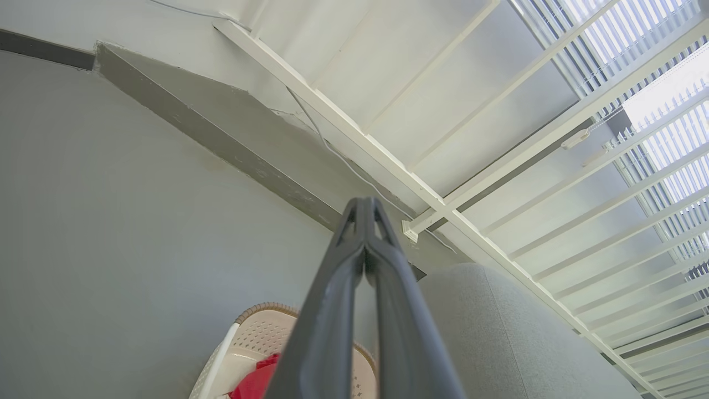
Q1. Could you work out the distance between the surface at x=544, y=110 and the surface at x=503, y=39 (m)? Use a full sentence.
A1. The real-world distance between the surface at x=544, y=110 and the surface at x=503, y=39 is approximately 0.297 meters.

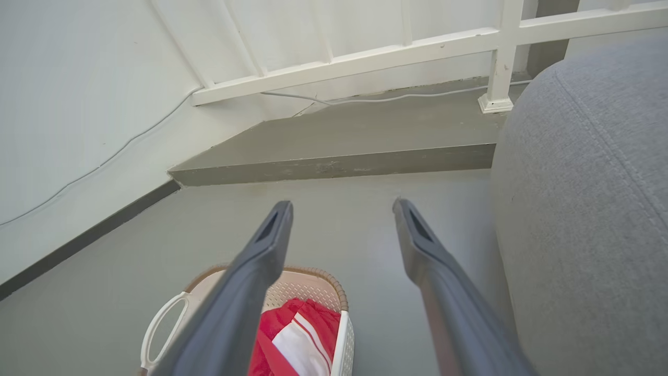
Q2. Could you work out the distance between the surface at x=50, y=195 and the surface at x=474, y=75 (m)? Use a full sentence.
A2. The real-world distance between the surface at x=50, y=195 and the surface at x=474, y=75 is approximately 1.303 meters.

